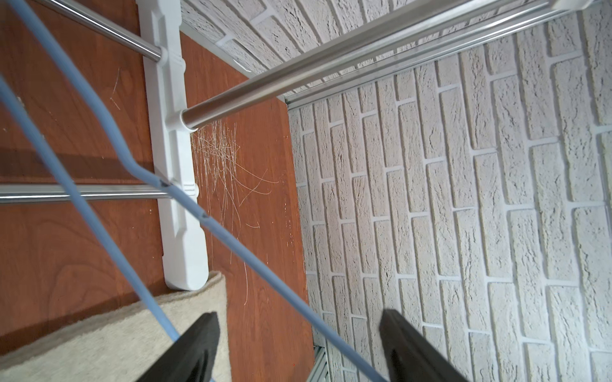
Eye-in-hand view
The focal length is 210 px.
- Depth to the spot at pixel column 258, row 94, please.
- 207 mm
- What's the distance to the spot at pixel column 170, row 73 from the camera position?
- 268 mm
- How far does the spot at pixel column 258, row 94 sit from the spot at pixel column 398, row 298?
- 573 mm
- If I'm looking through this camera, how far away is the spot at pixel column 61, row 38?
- 210 mm
